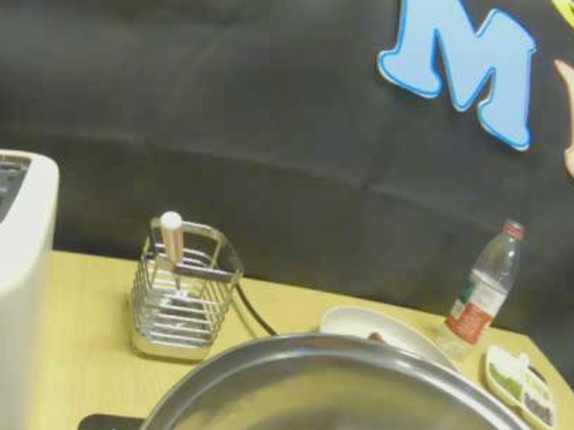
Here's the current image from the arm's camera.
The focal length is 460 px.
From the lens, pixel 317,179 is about 627 mm away.
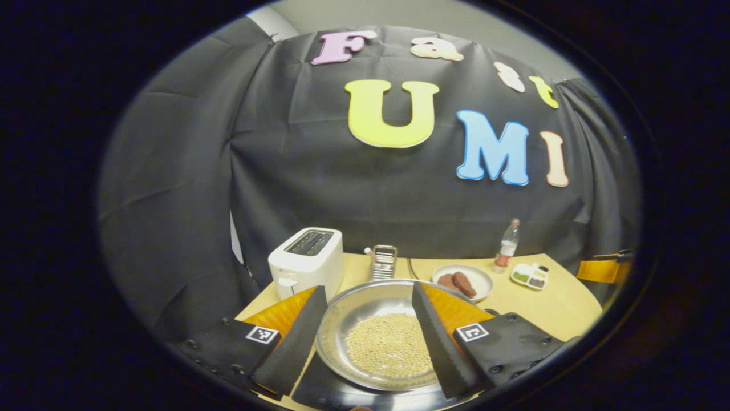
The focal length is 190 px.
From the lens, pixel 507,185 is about 595 mm away.
